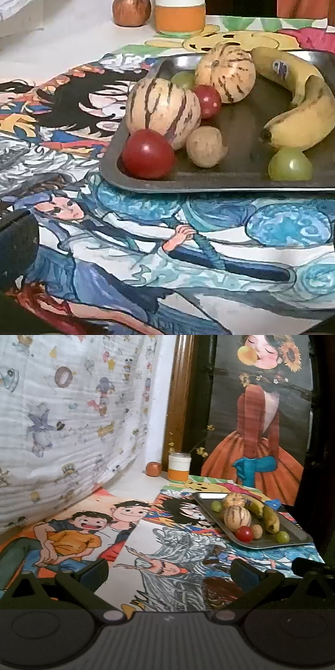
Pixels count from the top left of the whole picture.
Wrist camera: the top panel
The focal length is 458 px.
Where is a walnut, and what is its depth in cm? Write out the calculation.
Pixel: (207, 148)
Edges: (198, 128), (212, 167)
Apparent span = sqrt((212 - 198)^2 + (167 - 128)^2) = 41 px
Real span ≈ 2.7 cm
Distance = focal length * real span / apparent span = 458 * 2.7 / 41 = 30.2 cm
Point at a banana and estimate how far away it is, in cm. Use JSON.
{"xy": [303, 105], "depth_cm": 31.8}
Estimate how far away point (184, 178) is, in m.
0.28
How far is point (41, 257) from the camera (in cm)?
20.2
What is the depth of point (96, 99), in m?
0.42
